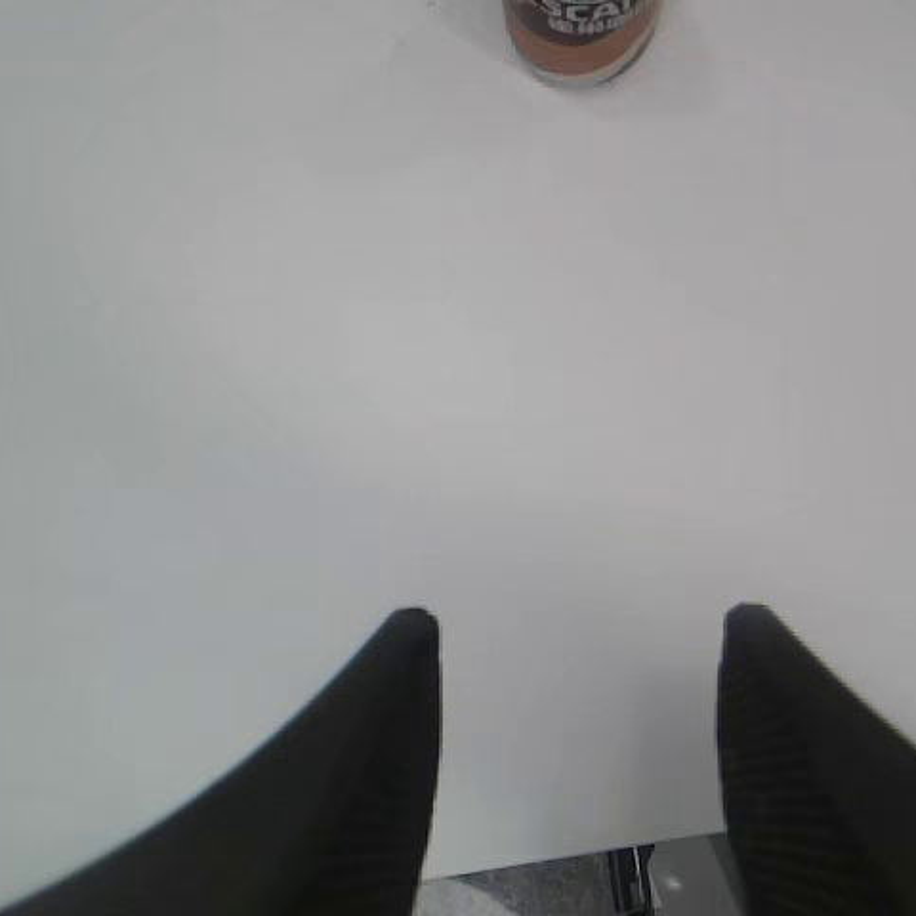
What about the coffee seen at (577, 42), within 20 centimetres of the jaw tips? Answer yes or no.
no

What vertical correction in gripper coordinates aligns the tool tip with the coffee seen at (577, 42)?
8.0 centimetres up

